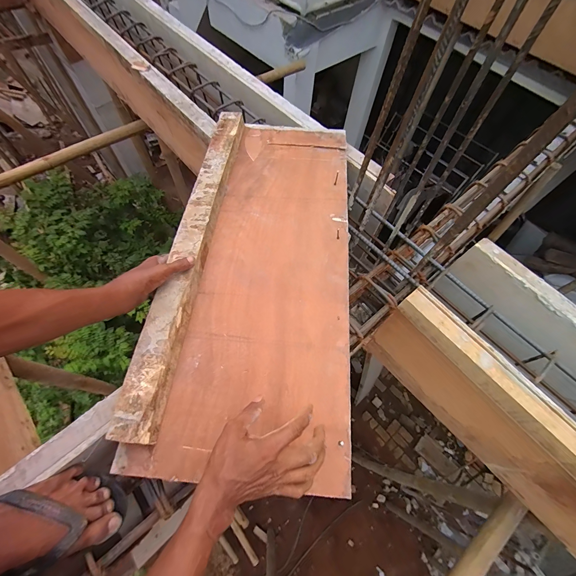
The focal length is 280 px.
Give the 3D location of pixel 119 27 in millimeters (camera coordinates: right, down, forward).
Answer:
(-710, -1099, 1182)

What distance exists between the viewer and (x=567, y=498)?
58.5 cm

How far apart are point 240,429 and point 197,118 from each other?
0.853m

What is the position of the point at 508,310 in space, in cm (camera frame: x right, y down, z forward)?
(50.8, 5.1, 64.5)

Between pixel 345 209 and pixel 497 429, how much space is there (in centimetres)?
60.0

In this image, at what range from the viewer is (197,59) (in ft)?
3.441

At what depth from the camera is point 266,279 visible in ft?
1.815

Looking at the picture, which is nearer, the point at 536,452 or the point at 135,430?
the point at 135,430

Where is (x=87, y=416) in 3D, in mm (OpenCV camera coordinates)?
(-328, 210, 457)

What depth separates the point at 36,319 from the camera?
1.064 feet

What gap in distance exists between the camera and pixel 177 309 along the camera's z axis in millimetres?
484

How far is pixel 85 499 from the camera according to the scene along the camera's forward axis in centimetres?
41.5

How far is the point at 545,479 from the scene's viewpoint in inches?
23.72

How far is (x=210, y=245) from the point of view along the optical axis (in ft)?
1.956

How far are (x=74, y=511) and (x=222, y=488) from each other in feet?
0.893

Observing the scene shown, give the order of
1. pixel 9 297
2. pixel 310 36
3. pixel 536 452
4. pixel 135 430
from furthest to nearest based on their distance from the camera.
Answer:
1. pixel 310 36
2. pixel 536 452
3. pixel 135 430
4. pixel 9 297

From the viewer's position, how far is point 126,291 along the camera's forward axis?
437 millimetres

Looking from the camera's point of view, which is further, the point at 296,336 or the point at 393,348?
the point at 393,348

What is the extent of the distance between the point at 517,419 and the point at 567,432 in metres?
0.065

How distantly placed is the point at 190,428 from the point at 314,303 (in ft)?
0.948

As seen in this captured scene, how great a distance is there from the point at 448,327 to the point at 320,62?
2641 millimetres

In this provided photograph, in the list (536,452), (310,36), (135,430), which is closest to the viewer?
(135,430)

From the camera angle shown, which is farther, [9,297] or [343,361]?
[343,361]
